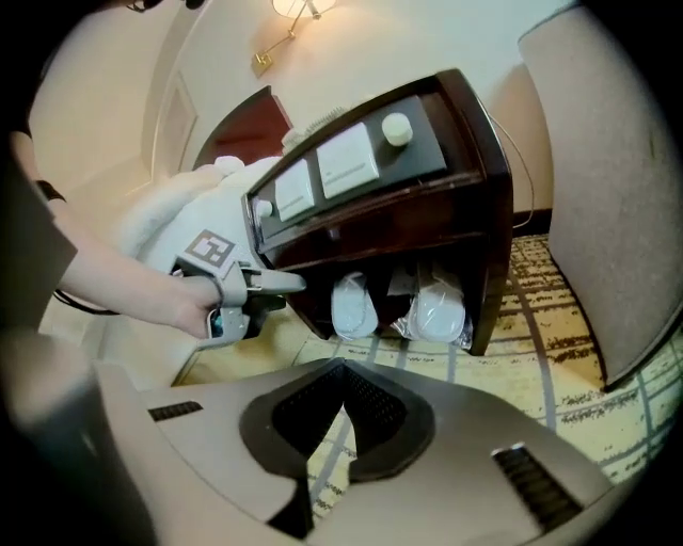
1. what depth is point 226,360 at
Roughly 12.8in.
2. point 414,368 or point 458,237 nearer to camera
Point 458,237.
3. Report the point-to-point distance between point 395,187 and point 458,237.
Roughly 4.1in.
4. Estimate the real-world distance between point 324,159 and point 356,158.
Roughly 2.3in.
